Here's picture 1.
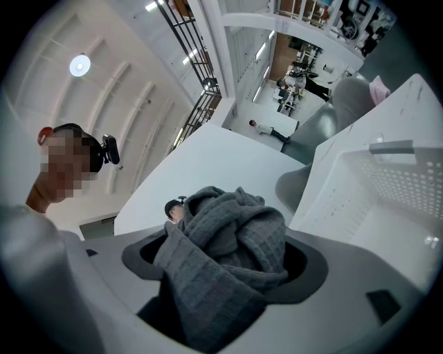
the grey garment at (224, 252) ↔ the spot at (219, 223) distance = 0.02 m.
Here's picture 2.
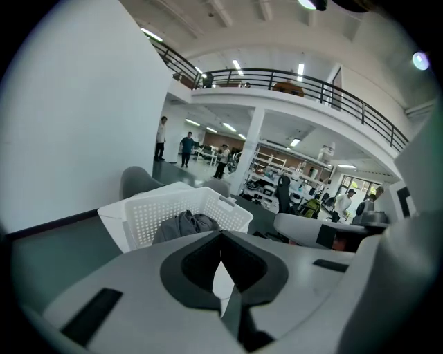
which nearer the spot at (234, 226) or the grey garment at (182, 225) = The grey garment at (182, 225).
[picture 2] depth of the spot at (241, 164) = 2.74 m.
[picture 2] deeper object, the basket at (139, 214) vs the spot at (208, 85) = The spot at (208, 85).
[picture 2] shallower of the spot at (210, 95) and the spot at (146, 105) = The spot at (146, 105).
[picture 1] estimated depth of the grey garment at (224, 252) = 0.07 m.
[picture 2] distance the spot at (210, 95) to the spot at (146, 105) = 2.58 m.
